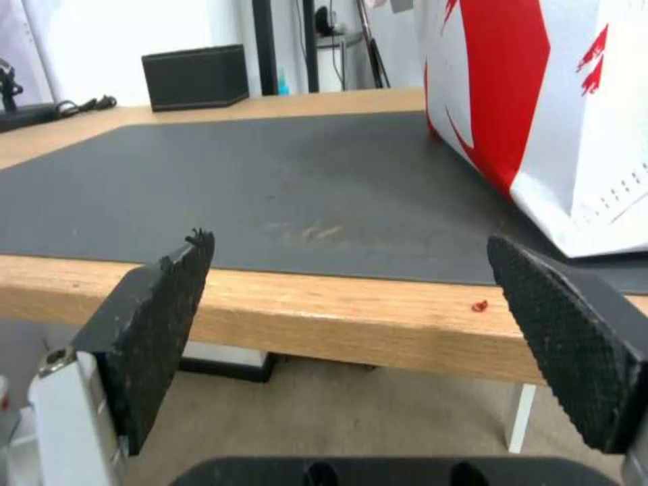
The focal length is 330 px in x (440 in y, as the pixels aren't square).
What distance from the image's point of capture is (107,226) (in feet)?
1.00

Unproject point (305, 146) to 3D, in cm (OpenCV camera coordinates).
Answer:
(-2.6, -9.4, 43.9)

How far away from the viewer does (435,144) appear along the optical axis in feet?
1.31

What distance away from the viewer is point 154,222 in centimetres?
30.4

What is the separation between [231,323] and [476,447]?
3.291ft

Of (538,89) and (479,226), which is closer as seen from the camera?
(538,89)

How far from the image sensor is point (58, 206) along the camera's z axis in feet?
1.15

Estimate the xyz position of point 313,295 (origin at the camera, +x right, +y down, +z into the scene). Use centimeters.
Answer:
(-0.7, 2.6, 20.7)

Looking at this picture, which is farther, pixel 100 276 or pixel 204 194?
pixel 204 194

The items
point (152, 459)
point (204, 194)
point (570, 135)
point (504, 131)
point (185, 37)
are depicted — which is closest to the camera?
point (570, 135)

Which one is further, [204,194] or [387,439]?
[387,439]

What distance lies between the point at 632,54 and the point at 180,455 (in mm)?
1226

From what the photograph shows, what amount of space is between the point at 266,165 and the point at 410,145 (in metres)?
0.18

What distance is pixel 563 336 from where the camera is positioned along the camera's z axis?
0.09 metres

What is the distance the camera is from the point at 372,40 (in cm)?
266.9

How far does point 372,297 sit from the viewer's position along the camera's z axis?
202mm

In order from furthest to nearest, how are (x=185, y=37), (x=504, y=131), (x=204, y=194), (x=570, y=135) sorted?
(x=185, y=37) > (x=204, y=194) > (x=504, y=131) > (x=570, y=135)

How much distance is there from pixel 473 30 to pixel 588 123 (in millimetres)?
97

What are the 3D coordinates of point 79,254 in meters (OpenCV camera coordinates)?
(-0.203, 0.009, 0.270)

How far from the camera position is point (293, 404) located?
1.14 meters

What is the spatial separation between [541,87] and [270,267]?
19.0cm

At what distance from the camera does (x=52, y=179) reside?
432 mm

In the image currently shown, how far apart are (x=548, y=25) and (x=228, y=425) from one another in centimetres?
116.9
